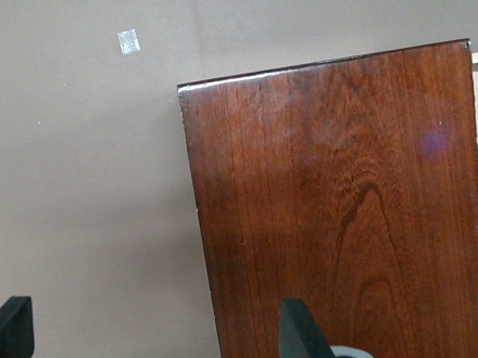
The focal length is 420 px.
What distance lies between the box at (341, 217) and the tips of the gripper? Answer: ~0.265 m
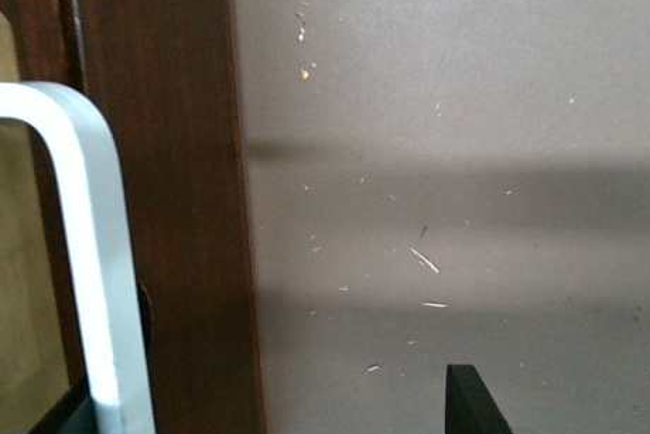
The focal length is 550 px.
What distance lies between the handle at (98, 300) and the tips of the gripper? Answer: ~0.069 m
